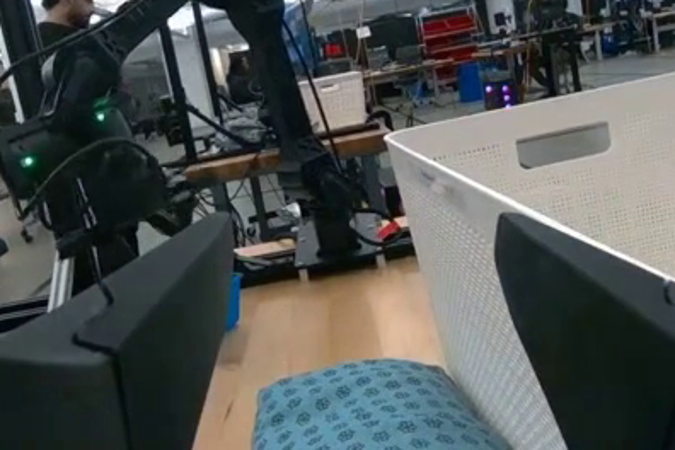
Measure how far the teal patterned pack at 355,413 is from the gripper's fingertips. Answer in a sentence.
That's about 0.247m.
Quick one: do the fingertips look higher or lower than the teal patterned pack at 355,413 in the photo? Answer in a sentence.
In the photo, the fingertips appear higher than the teal patterned pack at 355,413.
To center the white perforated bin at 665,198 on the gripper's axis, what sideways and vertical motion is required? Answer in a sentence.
Go 0.269m right and 0.143m down.
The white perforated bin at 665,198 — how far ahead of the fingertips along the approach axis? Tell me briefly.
About 0.309m along the axis.
